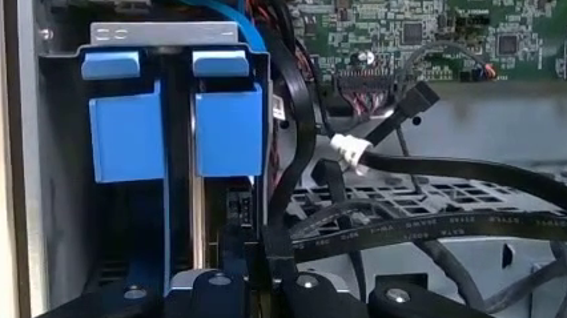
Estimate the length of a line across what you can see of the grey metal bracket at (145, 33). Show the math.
Actual span ≈ 4.4 cm
Opposite edges: (91, 33), (237, 33)
Apparent span = 237 - 91 = 146 px
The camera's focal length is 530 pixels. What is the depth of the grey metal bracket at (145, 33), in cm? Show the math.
Distance from the camera = focal length * actual span / apparent span = 530 * 4.4 / 146 = 16.0 cm
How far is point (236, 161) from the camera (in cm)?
16.2
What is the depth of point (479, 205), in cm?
27.6
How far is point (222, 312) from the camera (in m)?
0.098
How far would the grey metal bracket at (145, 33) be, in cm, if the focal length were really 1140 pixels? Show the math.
Distance from the camera = focal length * actual span / apparent span = 1140 * 4.4 / 146 = 34.4 cm
